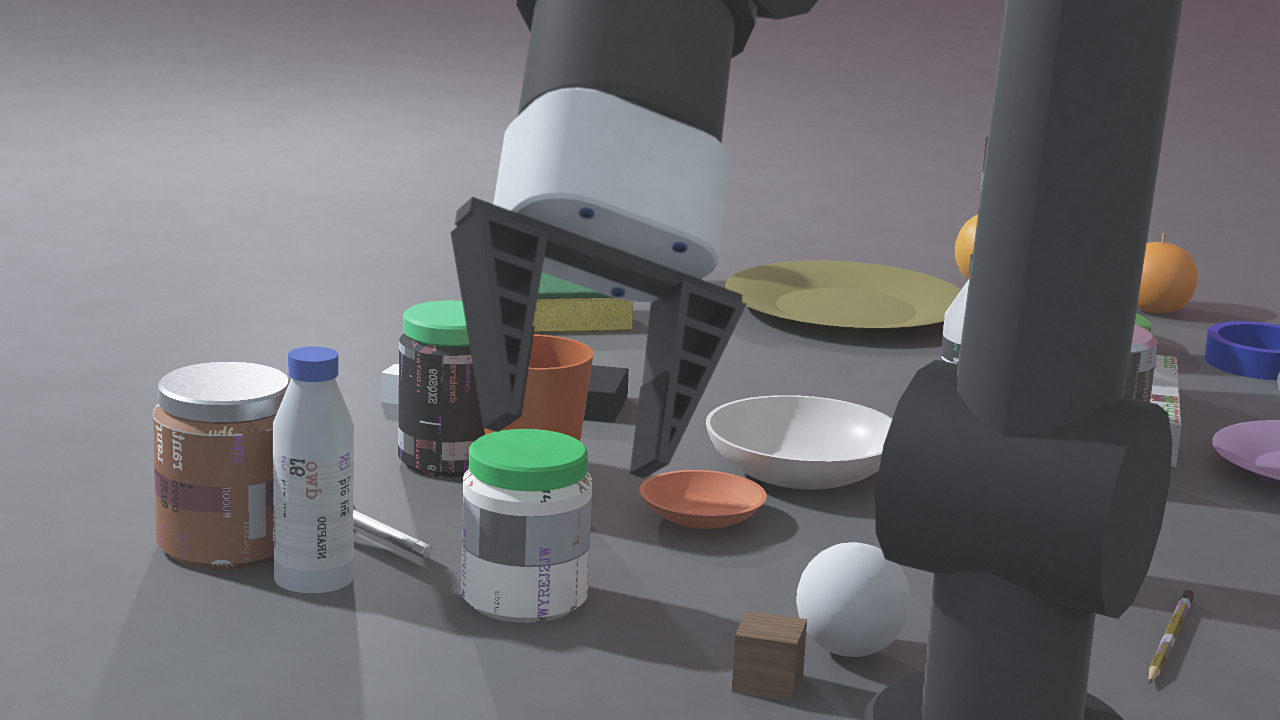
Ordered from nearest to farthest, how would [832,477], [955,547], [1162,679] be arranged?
[955,547] → [1162,679] → [832,477]

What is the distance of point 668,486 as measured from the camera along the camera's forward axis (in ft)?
4.940

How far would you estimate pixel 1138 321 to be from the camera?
1907 mm

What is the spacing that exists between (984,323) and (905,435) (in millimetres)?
68

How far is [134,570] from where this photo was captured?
135.8 centimetres

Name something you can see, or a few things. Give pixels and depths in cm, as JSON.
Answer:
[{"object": "bowl", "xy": [702, 498], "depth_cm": 150.7}, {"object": "pencil", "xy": [1170, 635], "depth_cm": 131.5}]

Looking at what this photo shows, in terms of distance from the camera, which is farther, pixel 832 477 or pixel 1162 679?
pixel 832 477

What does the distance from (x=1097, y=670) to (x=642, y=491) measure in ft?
1.125

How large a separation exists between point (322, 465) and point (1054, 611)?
46.6 cm

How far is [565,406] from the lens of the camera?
57.00 inches

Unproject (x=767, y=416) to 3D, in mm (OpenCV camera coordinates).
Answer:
(95, 42, 1623)

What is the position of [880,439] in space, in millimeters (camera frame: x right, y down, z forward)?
(175, 58, 1589)

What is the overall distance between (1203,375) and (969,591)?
834 millimetres

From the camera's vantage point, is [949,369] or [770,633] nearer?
[949,369]

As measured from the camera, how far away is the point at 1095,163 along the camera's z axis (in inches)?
40.15

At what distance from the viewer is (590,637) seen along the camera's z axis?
129.4cm

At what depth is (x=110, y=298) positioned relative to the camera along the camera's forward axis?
1.922 meters

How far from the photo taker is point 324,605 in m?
1.321
